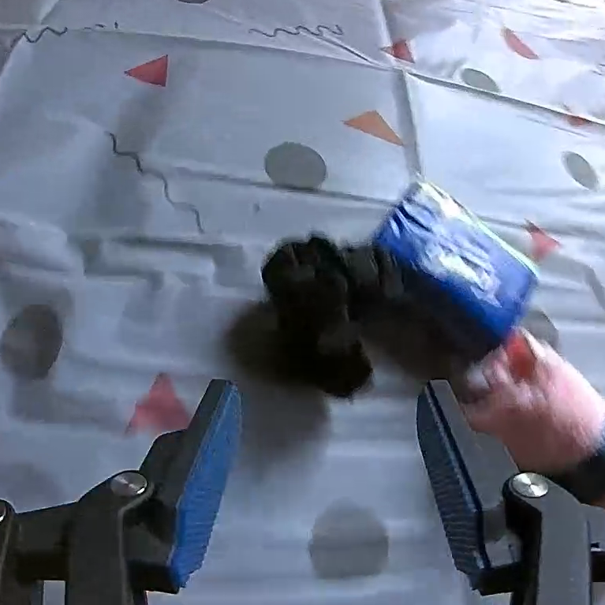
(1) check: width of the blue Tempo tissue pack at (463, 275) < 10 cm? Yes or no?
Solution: Yes
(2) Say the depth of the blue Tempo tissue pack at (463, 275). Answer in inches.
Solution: 7.7 in
